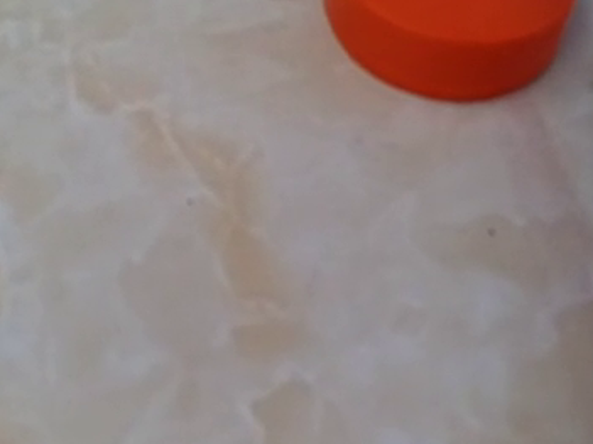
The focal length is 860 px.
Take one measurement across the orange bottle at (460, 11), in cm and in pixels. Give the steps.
Actual span ≈ 4.9 cm
Edges: (326, 11), (570, 11)
Apparent span = 570 - 326 = 244 px
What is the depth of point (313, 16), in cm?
17.8
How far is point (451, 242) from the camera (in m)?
0.156
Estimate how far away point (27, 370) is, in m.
0.144
